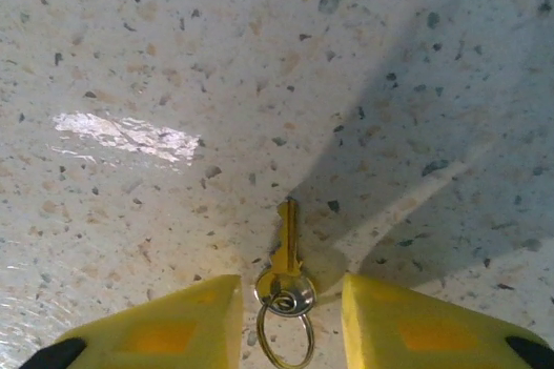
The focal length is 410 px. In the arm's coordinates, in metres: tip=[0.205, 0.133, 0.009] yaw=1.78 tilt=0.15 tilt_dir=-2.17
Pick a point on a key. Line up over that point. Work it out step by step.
Key: at (285, 287)
Going straight down, the gripper lands at: (291, 294)
Error right in the picture ≈ -0.002 m
Error up in the picture ≈ 0.002 m
Picture right, in the arm's axes = (cos(yaw), sin(yaw)) = (cos(1.78), sin(1.78)) = (-0.208, 0.978)
Picture up, in the arm's axes = (-sin(yaw), cos(yaw)) = (-0.978, -0.208)
Move = error right × picture right + error up × picture up = -0.002 × (-0.208, 0.978) + 0.002 × (-0.978, -0.208) = (-0.002, -0.002) m
New position = tip + move = (0.205, 0.133) + (-0.002, -0.002) = (0.203, 0.131) m
Distance to move = √((-0.002)² + (-0.002)²) = 0.003 m
Lined up to begin with (within 0.02 m)? 0.003 < 0.02, so yes
